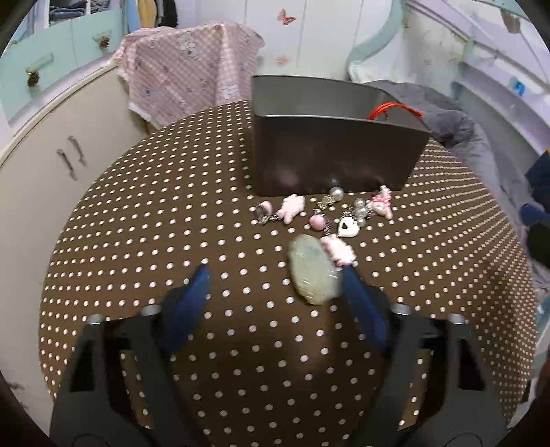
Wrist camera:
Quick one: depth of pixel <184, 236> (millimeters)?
135 mm
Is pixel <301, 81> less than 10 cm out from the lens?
nope
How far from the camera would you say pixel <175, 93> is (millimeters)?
732 mm
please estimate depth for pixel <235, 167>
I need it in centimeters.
18.1 cm
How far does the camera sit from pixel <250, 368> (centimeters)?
8.8 cm
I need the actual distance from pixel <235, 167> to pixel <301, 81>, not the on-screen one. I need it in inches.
4.1 in
